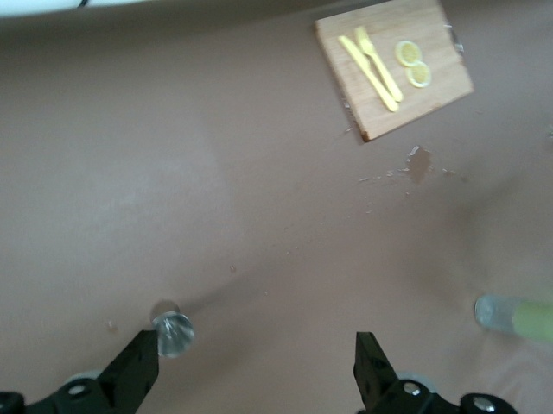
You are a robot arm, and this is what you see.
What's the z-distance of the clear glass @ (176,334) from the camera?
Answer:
About 48.2 cm
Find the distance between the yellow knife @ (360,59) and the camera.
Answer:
About 62.6 cm
